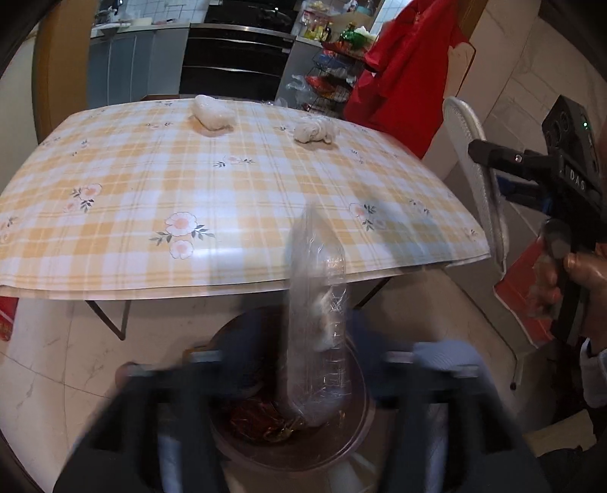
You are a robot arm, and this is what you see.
Operator: is the red garment @ [401, 76] closer than 40 inches to the camera
Robot: Yep
Operator: Determine whether the round bin @ [341, 447] or the yellow checked cloth @ [151, 170] is closer to the camera. Reply in plain English.
Robot: The round bin, it seems.
Operator: Camera-wise, pixel [237, 197] or pixel [133, 99], which is closer? Reply in plain English.
Robot: Pixel [237, 197] is nearer.
Operator: How far does the yellow checked cloth @ [151, 170] sit from the round bin @ [341, 447]? I need it in inches. A rough figure will do. Reply in plain English.
Robot: 19 inches
Operator: For this image, determine the depth of pixel [259, 146]. I need it in inches. A rough figure will do. Reply in plain English.
Robot: It's roughly 16 inches from the lens.
Operator: Does pixel [404, 334] fall at a range of less than 74 inches from the camera?
Robot: Yep
Operator: Does pixel [227, 254] appear closer to the camera than pixel [163, 321] in this picture?
Robot: Yep
Operator: So how far away from us is pixel [127, 157] in this picture? I need it in inches. A rough figure will do. Reply in plain English.
Robot: Roughly 11 inches.
